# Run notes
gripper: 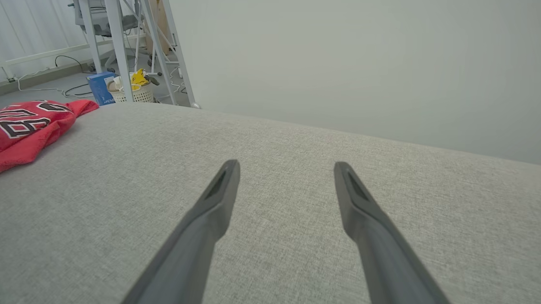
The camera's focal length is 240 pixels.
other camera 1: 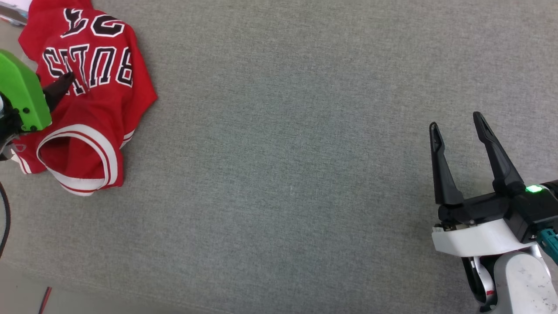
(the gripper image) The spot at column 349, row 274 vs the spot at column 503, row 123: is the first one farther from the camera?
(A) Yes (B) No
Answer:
(B)
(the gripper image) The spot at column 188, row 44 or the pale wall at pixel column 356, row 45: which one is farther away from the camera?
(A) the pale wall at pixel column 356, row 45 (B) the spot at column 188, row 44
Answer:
(B)
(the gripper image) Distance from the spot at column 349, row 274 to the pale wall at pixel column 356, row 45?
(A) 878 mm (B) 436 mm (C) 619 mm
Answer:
(B)
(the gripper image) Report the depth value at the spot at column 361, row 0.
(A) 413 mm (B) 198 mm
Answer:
(A)
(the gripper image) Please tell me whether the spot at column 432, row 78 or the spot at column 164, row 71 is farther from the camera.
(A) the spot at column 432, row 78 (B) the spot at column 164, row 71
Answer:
(B)
